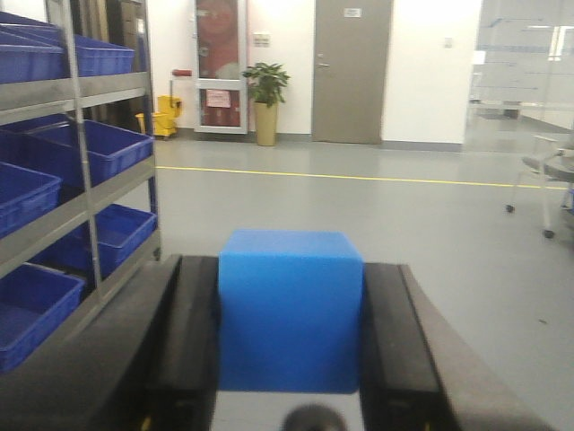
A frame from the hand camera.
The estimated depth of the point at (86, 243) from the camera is 5.6 feet.
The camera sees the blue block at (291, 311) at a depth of 0.3 feet.
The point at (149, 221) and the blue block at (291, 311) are 7.1 feet apart.
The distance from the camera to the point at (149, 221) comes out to 7.2 feet.
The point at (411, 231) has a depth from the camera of 9.1 feet.
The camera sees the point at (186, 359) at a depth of 0.3 feet.
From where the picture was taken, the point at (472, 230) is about 9.2 feet away.
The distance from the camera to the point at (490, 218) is 9.8 feet.
